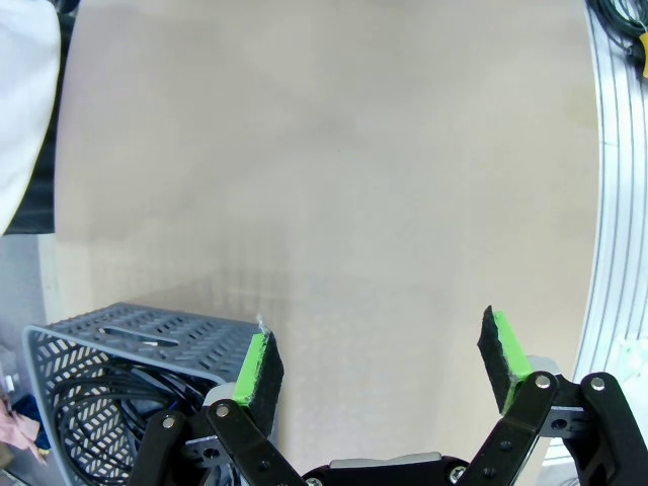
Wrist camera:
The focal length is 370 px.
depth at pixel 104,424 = 0.34 m
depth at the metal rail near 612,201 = 0.39 m
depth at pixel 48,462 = 1.82 m
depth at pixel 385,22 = 0.29 m
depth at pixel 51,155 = 0.36 m
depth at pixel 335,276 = 0.33 m
